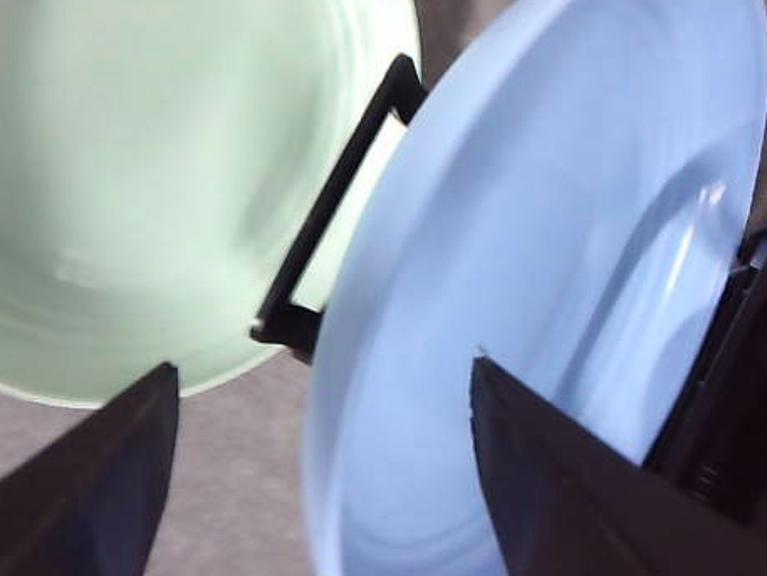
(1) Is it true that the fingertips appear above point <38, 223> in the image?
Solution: no
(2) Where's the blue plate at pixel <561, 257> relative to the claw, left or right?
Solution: right
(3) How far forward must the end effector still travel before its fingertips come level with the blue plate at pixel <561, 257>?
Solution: about 8.5 centimeters
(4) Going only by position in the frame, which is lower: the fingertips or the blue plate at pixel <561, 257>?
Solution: the fingertips
